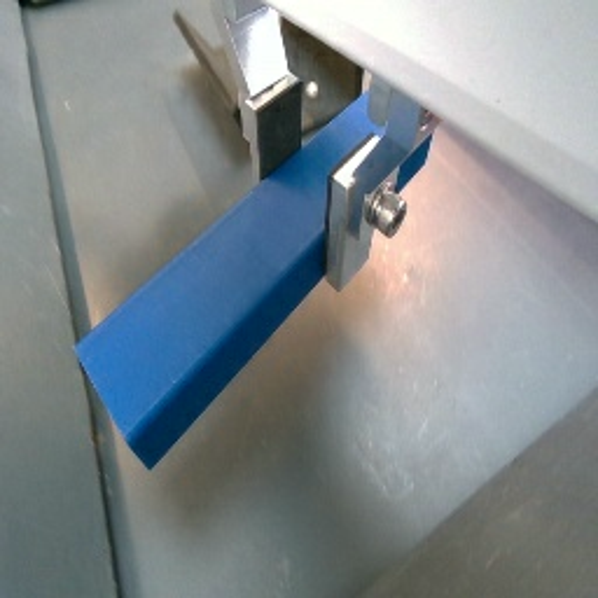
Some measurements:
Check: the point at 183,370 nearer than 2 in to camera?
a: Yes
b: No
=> b
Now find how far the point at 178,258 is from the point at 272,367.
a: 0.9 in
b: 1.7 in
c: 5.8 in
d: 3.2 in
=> d
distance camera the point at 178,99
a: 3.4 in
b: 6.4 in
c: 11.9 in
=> c
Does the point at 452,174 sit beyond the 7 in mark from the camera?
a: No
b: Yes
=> b
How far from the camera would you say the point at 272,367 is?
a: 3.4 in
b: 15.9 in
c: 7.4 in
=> c
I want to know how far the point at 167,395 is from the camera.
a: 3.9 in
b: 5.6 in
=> a
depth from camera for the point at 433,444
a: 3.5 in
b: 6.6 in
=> b
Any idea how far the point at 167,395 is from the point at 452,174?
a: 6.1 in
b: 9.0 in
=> b
